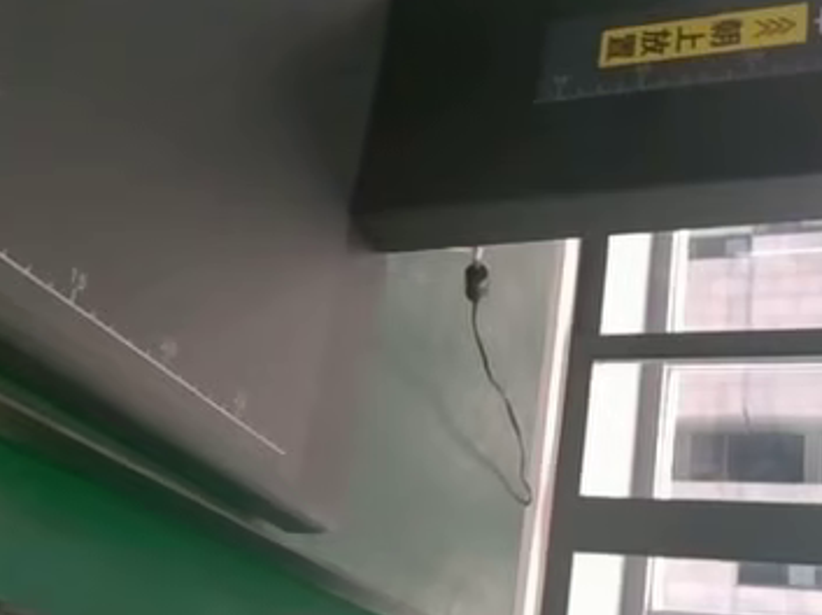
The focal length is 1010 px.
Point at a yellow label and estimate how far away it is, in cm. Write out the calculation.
Position in the image: (743, 29)
Endpoints: (599, 49), (809, 22)
Span in the image = √((809 − 599)² + (49 − 22)²) = 212 px
Real span ≈ 9.1 cm
Depth = focal length × real span ÷ span in the image = 1010 × 9.1 ÷ 212 = 43.4 cm
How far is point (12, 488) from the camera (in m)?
0.377
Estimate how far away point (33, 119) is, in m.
0.303
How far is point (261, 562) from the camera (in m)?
0.530
